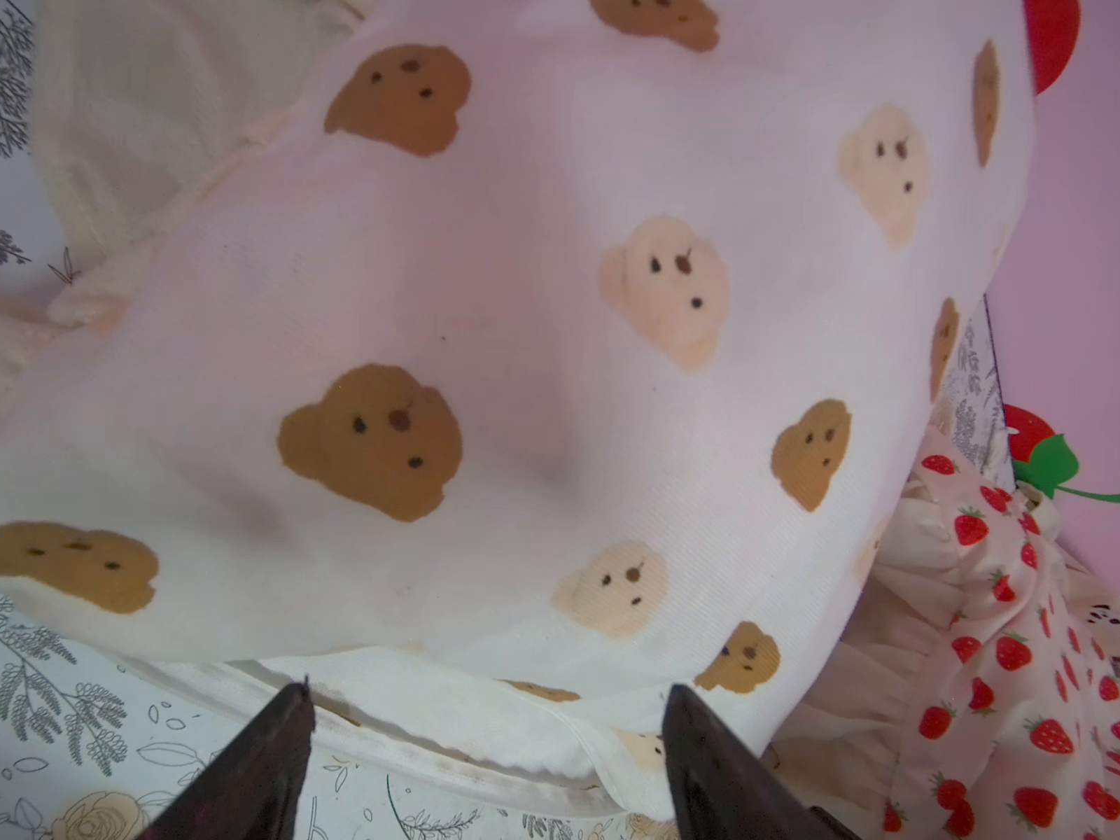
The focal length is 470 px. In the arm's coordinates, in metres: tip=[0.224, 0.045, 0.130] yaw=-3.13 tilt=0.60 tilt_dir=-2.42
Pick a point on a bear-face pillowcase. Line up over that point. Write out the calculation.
Bear-face pillowcase: at (492, 328)
Going straight down, the gripper lands at: (367, 534)
Error right in the image ~ 0.009 m
Error up in the image ~ 0.071 m
Image right, in the arm's axes = (cos(yaw), sin(yaw)) = (cos(-3.13), sin(-3.13)) = (-1.000, -0.012)
Image up, in the arm's axes = (-sin(yaw), cos(yaw)) = (0.012, -1.000)
Move = error right * image right + error up * image up = 0.009 * (-1.000, -0.012) + 0.071 * (0.012, -1.000) = (-0.008, -0.071) m
Target = tip + move = (0.224, 0.045) + (-0.008, -0.071) = (0.216, -0.026) m
Distance to move = sqrt((-0.008)**2 + (-0.071)**2) = 0.071 m
Lined up already (within 0.02 m)? 0.071 >= 0.02, so no
